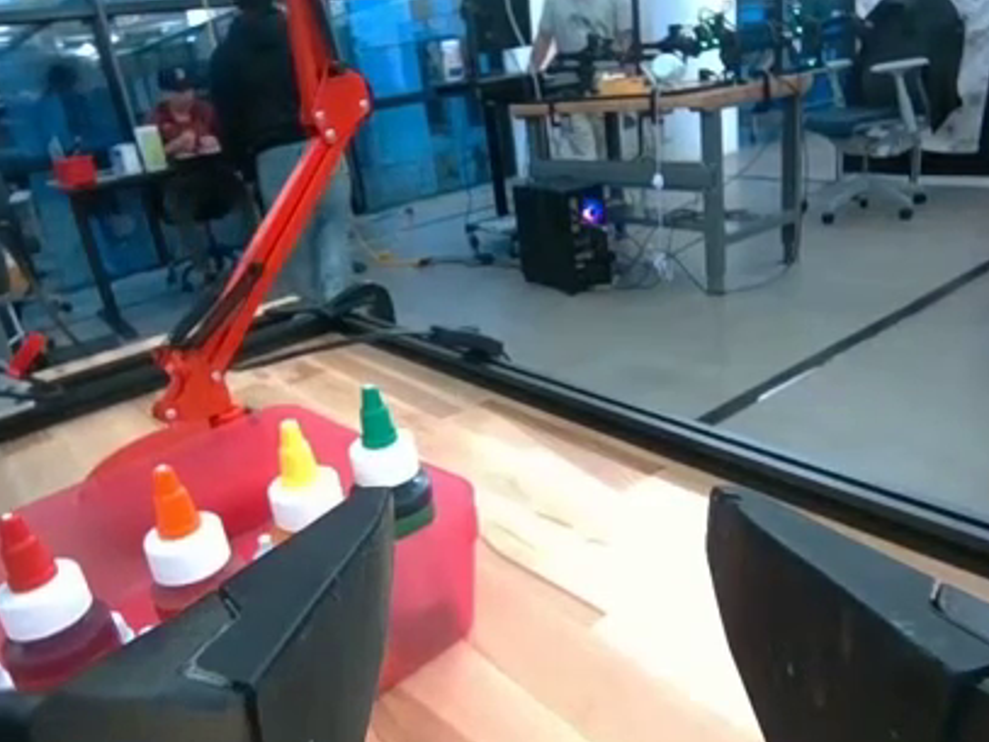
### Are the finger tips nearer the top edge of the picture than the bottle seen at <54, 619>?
Yes.

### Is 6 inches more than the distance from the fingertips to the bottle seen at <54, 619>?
No.

